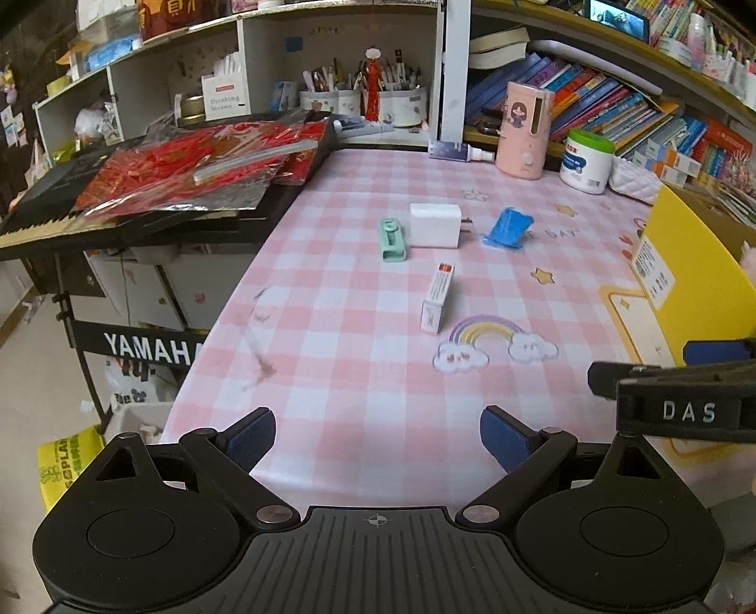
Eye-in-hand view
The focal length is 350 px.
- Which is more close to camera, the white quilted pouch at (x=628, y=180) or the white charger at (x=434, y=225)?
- The white charger
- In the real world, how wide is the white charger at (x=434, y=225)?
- ~5.1 cm
